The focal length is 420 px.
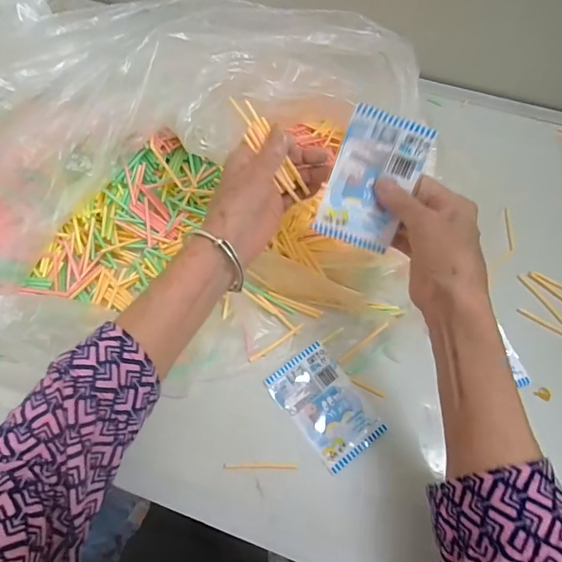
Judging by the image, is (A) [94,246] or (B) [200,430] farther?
(A) [94,246]

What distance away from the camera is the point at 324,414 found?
0.397 meters

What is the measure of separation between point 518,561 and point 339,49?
455mm

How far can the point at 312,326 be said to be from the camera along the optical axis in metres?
0.434

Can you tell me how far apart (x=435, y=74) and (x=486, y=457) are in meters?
0.665

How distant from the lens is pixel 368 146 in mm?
340

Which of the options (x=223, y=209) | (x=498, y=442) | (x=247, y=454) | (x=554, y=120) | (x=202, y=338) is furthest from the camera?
(x=554, y=120)

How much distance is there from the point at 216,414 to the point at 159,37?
370 millimetres

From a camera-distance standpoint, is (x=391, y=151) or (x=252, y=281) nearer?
(x=391, y=151)

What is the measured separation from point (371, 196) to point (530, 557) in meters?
0.261

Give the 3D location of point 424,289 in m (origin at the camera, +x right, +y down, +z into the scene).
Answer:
(0.104, 0.006, 0.305)

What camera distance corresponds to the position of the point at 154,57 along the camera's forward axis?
42.1 centimetres

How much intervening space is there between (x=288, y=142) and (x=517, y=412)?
270 millimetres

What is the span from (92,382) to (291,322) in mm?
209

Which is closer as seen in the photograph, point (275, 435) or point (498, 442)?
point (498, 442)

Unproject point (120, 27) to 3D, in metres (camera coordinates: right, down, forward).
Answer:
(-0.148, -0.233, 0.387)

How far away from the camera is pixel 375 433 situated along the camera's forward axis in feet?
1.269

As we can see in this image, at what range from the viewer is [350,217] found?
13.62 inches

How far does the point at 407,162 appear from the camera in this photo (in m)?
0.339

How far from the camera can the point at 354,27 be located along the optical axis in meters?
0.434

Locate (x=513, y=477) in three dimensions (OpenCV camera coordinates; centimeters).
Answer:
(14.3, 12.0, 25.8)

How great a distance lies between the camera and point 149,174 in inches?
19.16

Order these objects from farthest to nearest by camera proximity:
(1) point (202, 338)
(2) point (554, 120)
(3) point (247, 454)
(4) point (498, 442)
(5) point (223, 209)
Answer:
(2) point (554, 120)
(1) point (202, 338)
(3) point (247, 454)
(5) point (223, 209)
(4) point (498, 442)
